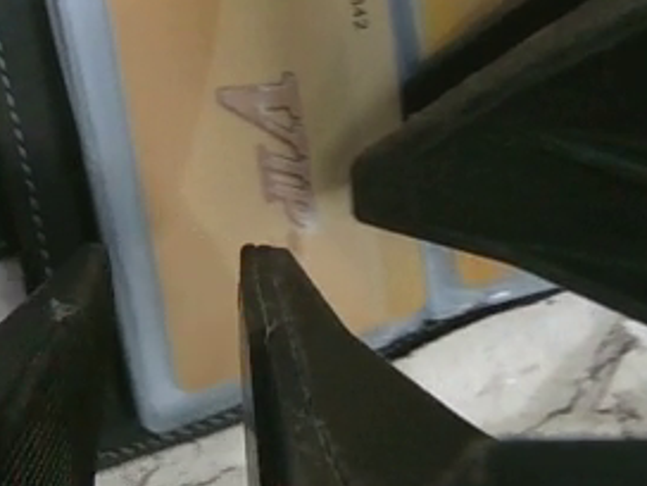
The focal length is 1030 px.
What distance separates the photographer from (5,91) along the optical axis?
161 millimetres

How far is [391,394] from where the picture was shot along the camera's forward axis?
0.093 meters

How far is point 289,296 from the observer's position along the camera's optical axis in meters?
0.120

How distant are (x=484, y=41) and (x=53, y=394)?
0.113 m

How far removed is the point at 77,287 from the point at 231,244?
0.063 metres

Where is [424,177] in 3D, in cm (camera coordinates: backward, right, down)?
(-16.3, 1.5, -1.1)

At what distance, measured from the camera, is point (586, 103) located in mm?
144

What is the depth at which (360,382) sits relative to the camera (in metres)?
0.096

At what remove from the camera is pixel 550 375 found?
239 mm

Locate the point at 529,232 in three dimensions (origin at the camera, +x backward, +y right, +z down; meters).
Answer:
(-0.161, 0.031, -0.002)

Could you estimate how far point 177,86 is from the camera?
17.1cm

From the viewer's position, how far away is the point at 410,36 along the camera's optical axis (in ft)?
0.623

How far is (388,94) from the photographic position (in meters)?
0.191

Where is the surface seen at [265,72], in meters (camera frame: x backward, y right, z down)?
(-0.179, -0.010, -0.030)
